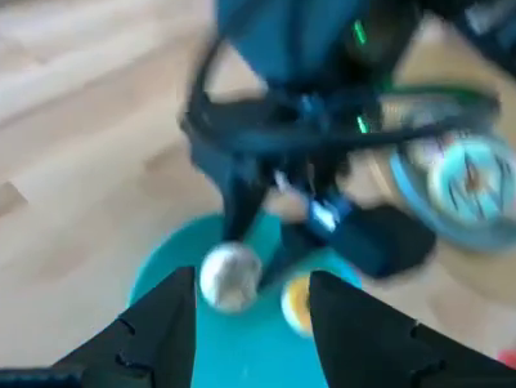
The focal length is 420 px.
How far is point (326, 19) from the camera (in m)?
0.158
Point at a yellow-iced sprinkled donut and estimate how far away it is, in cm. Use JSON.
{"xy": [296, 291], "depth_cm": 33.1}
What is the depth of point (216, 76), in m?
0.432
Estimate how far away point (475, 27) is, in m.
0.614
